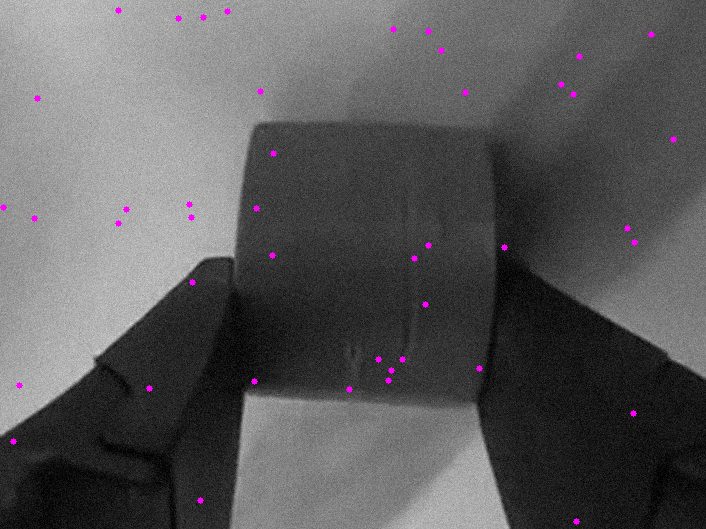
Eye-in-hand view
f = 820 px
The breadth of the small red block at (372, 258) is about three centimetres.
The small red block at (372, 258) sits nine centimetres from the camera.
